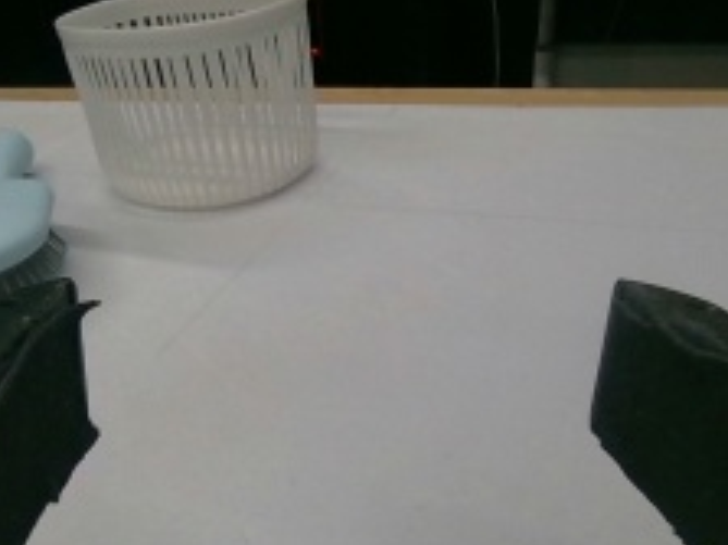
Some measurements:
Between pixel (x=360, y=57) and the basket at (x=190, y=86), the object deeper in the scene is pixel (x=360, y=57).
